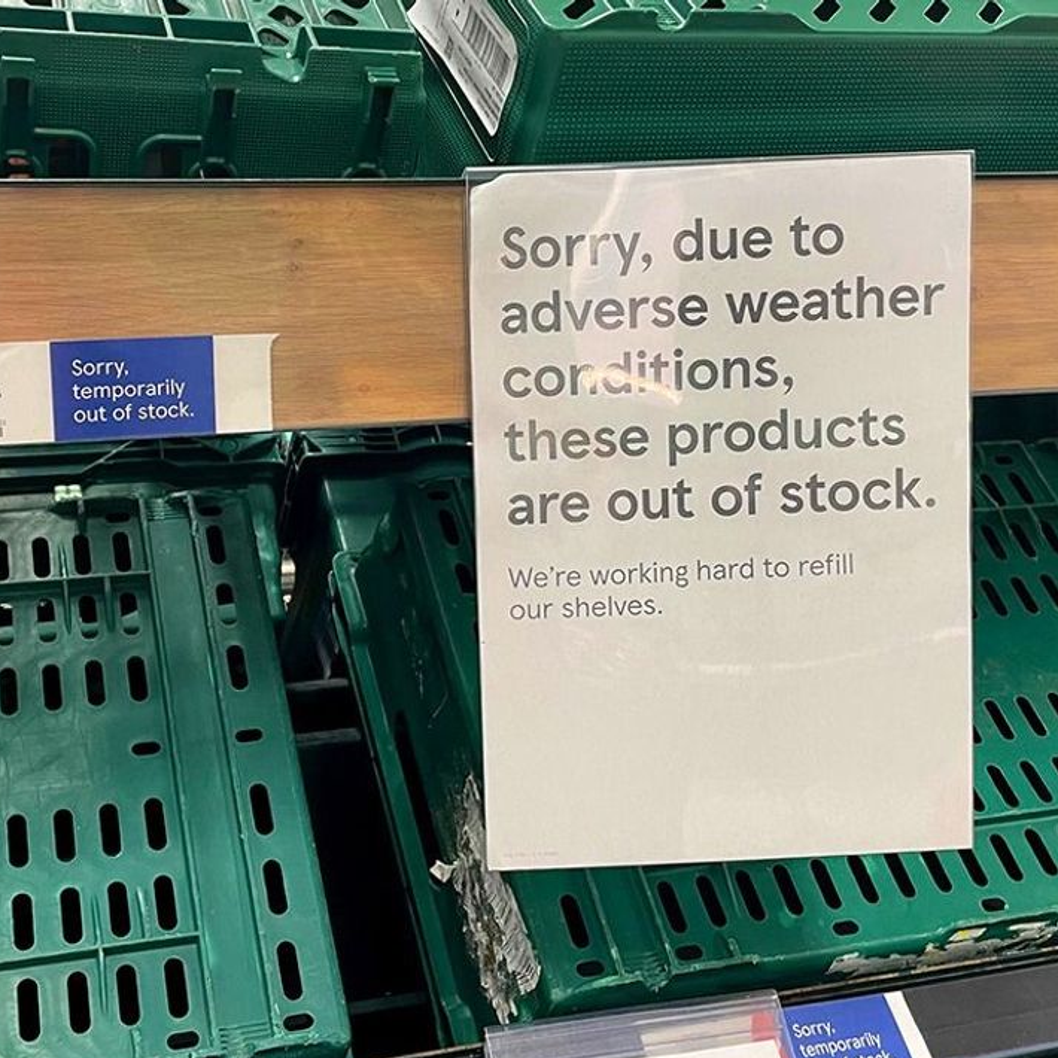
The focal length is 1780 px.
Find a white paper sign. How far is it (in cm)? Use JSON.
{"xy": [721, 510], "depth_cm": 68.2}
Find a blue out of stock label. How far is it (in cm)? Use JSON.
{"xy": [85, 389], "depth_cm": 63.9}
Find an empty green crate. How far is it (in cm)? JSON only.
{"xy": [1051, 780], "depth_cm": 87.5}
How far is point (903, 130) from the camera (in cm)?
74.3
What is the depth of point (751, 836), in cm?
70.3
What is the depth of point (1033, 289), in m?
0.703
